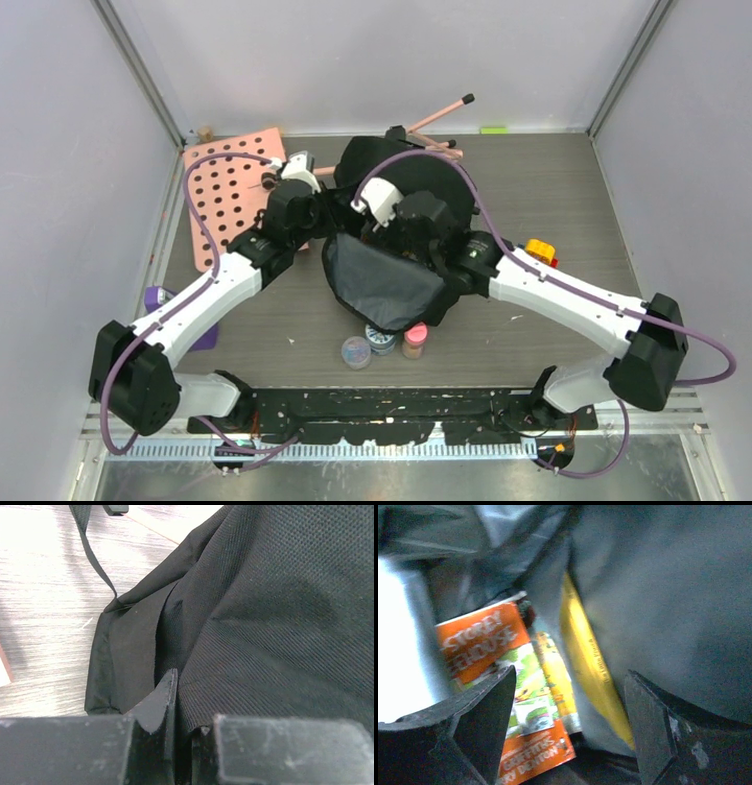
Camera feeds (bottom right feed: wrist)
my fingertips and the glossy orange paperback book seen at (530, 674): how far apart? Tell me briefly. approx 15.5 cm
